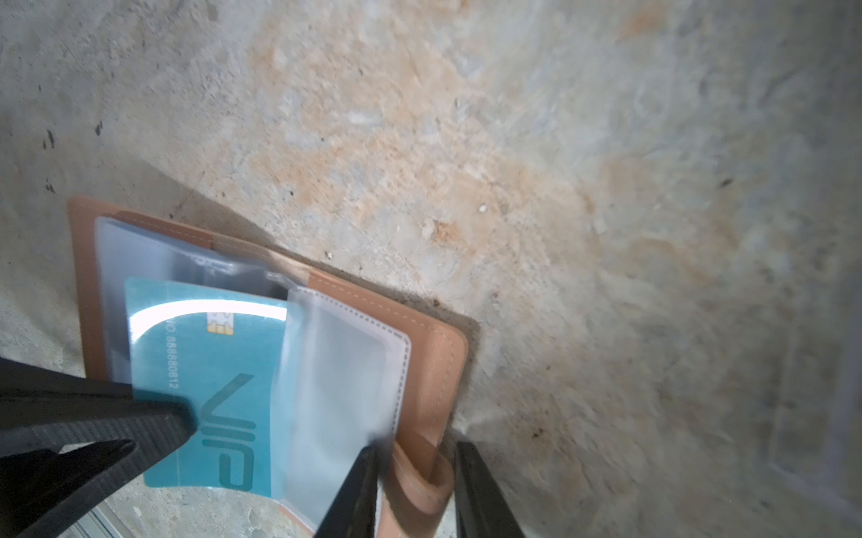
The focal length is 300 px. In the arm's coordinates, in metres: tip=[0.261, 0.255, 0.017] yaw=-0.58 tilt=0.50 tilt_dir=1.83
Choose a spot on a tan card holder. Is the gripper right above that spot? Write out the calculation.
Tan card holder: pixel (433, 372)
Going straight down, the gripper lands at: (420, 456)
Error right in the picture ≈ 0.004 m
Error up in the picture ≈ 0.027 m
Picture right, in the arm's axes = (cos(yaw), sin(yaw)) = (cos(-0.58), sin(-0.58)) = (0.836, -0.548)
Picture up, in the arm's axes = (-sin(yaw), cos(yaw)) = (0.548, 0.836)
Move = error right × picture right + error up × picture up = 0.004 × (0.836, -0.548) + 0.027 × (0.548, 0.836) = (0.018, 0.020) m
New position = tip + move = (0.261, 0.255) + (0.018, 0.020) = (0.279, 0.275) m
Length of the move = √(0.018² + 0.020²) = 0.027 m
Lined up (within 0.02 m)? 0.027 ≥ 0.02, so no
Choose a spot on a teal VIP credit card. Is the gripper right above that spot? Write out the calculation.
Teal VIP credit card: pixel (220, 391)
Going straight down, the gripper lands at: (420, 456)
Error right in the picture ≈ -0.076 m
Error up in the picture ≈ 0.011 m
Picture right, in the arm's axes = (cos(yaw), sin(yaw)) = (cos(-0.58), sin(-0.58)) = (0.836, -0.548)
Picture up, in the arm's axes = (-sin(yaw), cos(yaw)) = (0.548, 0.836)
Move = error right × picture right + error up × picture up = -0.076 × (0.836, -0.548) + 0.011 × (0.548, 0.836) = (-0.058, 0.051) m
New position = tip + move = (0.261, 0.255) + (-0.058, 0.051) = (0.203, 0.306) m
Length of the move = √((-0.058)² + 0.051²) = 0.077 m
Lined up (within 0.02 m)? 0.077 ≥ 0.02, so no
